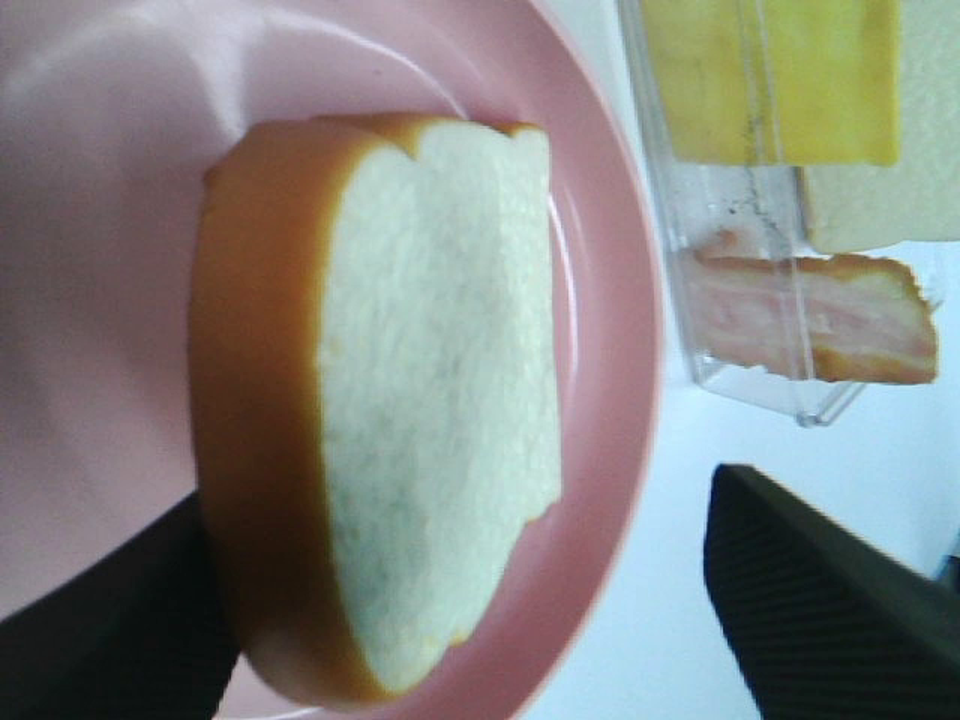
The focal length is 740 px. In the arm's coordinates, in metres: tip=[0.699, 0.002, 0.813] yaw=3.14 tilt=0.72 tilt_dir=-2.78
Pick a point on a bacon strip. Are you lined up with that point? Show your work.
Bacon strip: at (872, 333)
Going straight down, the gripper lands at: (270, 424)
Offset right in the picture ≈ 0.168 m
Offset up in the picture ≈ 0.018 m
Picture right, in the arm's axes = (cos(yaw), sin(yaw)) = (cos(3.14), sin(3.14)) = (-1.000, 0.002)
Picture up, in the arm's axes = (-sin(yaw), cos(yaw)) = (-0.002, -1.000)
Move = offset right × picture right + offset up × picture up = 0.168 × (-1.000, 0.002) + 0.018 × (-0.002, -1.000) = (-0.168, -0.018) m
Target = tip + move = (0.699, 0.002) + (-0.168, -0.018) = (0.531, -0.016) m
Distance to move = √((-0.168)² + (-0.018)²) = 0.169 m
Lined up (within 0.02 m)? 0.169 ≥ 0.02, so no
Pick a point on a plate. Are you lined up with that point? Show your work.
Plate: at (125, 93)
Going straight down, the gripper lands at: (270, 424)
Offset right in the picture ≈ -0.030 m
Offset up in the picture ≈ 0.074 m
Picture right, in the arm's axes = (cos(yaw), sin(yaw)) = (cos(3.14), sin(3.14)) = (-1.000, 0.002)
Picture up, in the arm's axes = (-sin(yaw), cos(yaw)) = (-0.002, -1.000)
Move = offset right × picture right + offset up × picture up = -0.030 × (-1.000, 0.002) + 0.074 × (-0.002, -1.000) = (0.030, -0.074) m
Target = tip + move = (0.699, 0.002) + (0.030, -0.074) = (0.729, -0.072) m
Distance to move = √(0.030² + (-0.074)²) = 0.080 m
Lined up (within 0.02 m)? 0.080 ≥ 0.02, so no
